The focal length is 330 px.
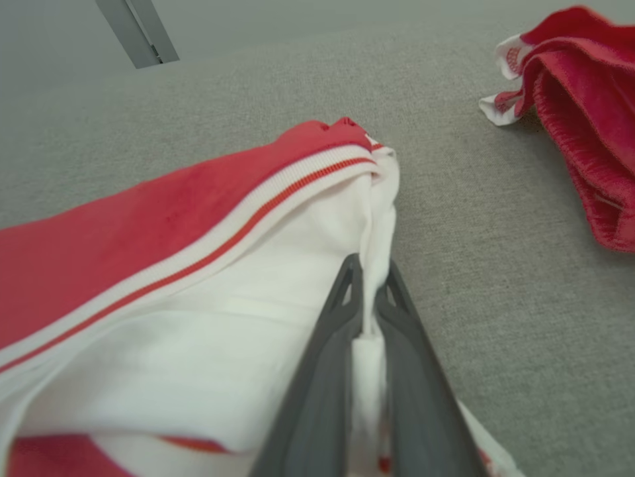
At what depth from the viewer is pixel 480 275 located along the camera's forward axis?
0.115 metres

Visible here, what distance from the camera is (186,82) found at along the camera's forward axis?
25.2 centimetres

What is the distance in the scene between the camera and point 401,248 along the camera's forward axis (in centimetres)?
12.7

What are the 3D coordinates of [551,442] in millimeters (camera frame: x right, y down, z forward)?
(65, 57, 83)

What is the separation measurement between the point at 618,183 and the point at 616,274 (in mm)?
33

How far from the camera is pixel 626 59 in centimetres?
9.0

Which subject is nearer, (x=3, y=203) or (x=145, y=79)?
(x=3, y=203)

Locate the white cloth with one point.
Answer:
(370, 264)

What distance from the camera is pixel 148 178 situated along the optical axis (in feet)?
0.587

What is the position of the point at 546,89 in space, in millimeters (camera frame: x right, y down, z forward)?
(93, -61, 122)

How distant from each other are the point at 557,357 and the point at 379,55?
0.223 m

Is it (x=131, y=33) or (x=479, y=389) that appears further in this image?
(x=131, y=33)

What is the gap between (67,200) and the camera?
179 millimetres

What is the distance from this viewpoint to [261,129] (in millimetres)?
191

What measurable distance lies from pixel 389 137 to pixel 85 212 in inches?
6.02

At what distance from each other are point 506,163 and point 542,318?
0.077 meters

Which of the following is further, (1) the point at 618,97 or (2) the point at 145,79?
(2) the point at 145,79

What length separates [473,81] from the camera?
19.3 cm
